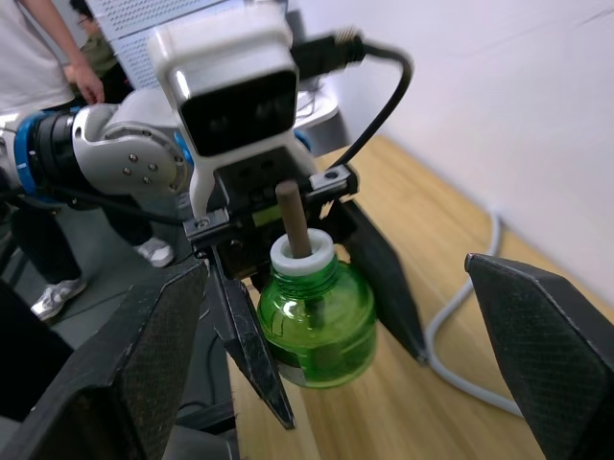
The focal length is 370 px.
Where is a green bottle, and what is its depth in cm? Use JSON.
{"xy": [317, 321], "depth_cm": 11.8}
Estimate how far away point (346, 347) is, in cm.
12.0
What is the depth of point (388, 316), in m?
0.13
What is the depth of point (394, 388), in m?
0.27
